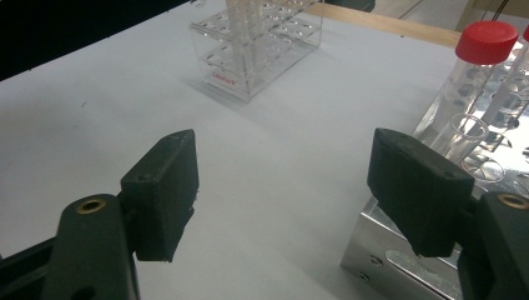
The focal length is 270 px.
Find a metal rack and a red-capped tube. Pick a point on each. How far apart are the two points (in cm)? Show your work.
Metal rack: at (387, 249), depth ≈ 13.9 cm
Red-capped tube: at (485, 48), depth ≈ 12.0 cm
Gap across the image ≈ 10.2 cm
Depth gap = 13.9 - 12.0 = 1.9 cm
Distance = sqrt(gap across the image^2 + depth gap^2) = sqrt(10.2^2 + 1.9^2) = 10.4 cm
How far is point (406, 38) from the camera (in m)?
0.388
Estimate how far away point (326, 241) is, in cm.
20.0
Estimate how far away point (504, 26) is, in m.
0.122
